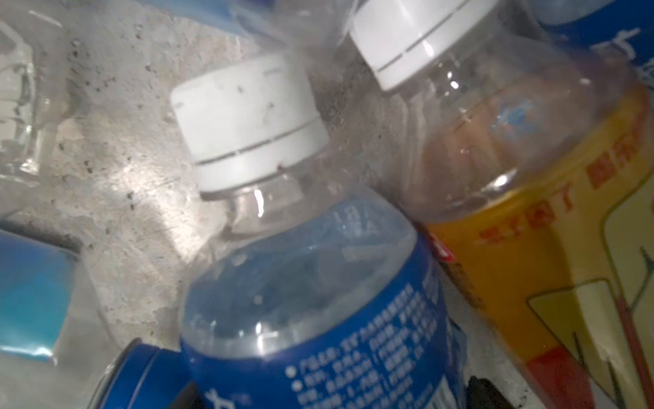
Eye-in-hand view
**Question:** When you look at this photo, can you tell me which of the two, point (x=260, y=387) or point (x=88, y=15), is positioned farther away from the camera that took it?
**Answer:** point (x=88, y=15)

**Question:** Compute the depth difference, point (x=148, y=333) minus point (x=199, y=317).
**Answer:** around 55 mm

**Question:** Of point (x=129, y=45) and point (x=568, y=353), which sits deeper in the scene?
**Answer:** point (x=129, y=45)

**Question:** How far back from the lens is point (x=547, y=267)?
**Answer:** around 77 mm

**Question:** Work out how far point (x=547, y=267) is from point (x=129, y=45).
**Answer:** around 122 mm

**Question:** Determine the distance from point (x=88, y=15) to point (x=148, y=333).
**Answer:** around 97 mm

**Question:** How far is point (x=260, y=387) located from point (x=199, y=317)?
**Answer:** around 20 mm

